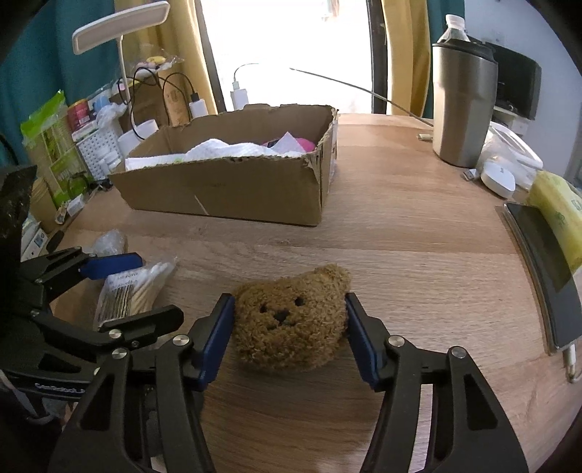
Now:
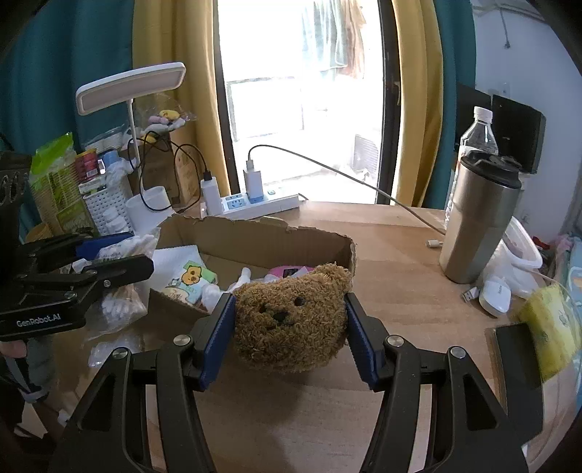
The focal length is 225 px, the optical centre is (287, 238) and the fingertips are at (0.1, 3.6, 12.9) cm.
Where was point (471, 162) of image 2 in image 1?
[444, 42]
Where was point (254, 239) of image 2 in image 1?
[239, 129]
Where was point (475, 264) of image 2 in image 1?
[469, 141]
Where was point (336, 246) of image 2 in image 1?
[320, 118]
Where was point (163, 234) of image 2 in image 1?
[152, 146]
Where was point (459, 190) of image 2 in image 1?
[437, 69]
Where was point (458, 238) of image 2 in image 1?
[446, 113]
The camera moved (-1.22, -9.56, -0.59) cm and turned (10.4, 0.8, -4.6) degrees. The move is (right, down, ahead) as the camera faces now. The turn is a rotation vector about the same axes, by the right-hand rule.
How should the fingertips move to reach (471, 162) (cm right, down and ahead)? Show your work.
In image 1: (444, 42)
Lens distortion: too large to triangulate
Depth by eye ≈ 17.5 cm
Right of the camera ≈ 20.3 cm
Down from the camera ≈ -8.4 cm
From the fingertips = (right, down, depth) - fingertips = (20.3, -8.4, 17.5) - (0.1, 3.6, 12.9) = (20.2, -12.0, 4.6) cm
If I closed now, would that point be between the fingertips? no
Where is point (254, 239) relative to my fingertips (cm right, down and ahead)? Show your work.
In image 1: (239, 129)
Lens distortion: too large to triangulate
Depth by eye ≈ 28.0 cm
Right of the camera = (x - centre x) * depth / focal length = (254 - 287) * 28.0 / 225 = -4.1 cm
Down from the camera = (y - centre y) * depth / focal length = (239 - 238) * 28.0 / 225 = 0.1 cm
From the fingertips = (right, down, depth) - fingertips = (-4.1, 0.1, 28.0) - (0.1, 3.6, 12.9) = (-4.2, -3.5, 15.1) cm
If I closed now, would that point be between the fingertips? no
